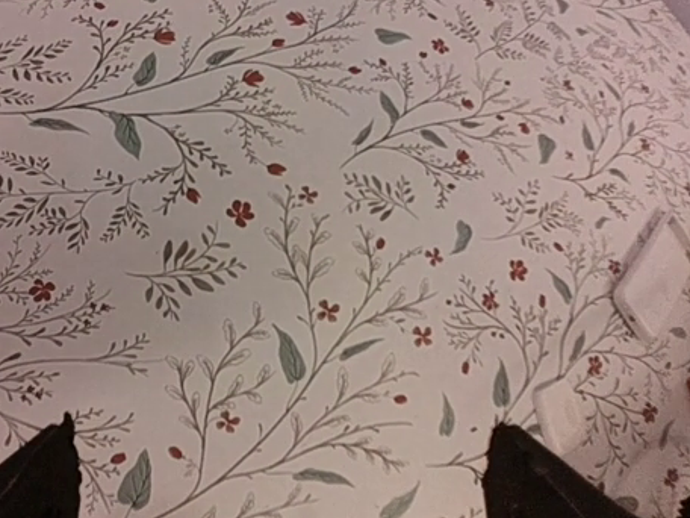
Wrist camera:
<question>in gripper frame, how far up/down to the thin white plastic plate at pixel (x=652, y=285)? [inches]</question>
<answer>Move 4.8 in down.</answer>
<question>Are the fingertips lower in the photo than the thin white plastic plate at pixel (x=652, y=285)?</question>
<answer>Yes.</answer>
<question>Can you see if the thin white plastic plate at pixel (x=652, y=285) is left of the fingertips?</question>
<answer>no</answer>
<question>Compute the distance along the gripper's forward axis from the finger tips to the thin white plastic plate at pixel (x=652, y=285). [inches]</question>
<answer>Close to 8.4 in.</answer>
